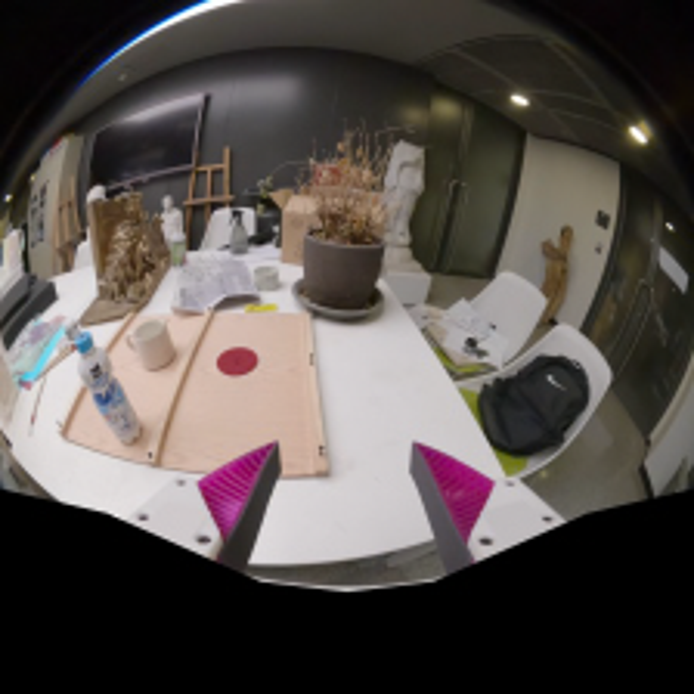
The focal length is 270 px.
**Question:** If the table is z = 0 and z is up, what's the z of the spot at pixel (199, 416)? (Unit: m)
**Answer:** It's 0.000 m up.

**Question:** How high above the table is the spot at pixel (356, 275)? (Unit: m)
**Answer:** It's 0.126 m up.

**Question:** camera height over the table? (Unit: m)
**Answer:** The camera is at 0.376 m.

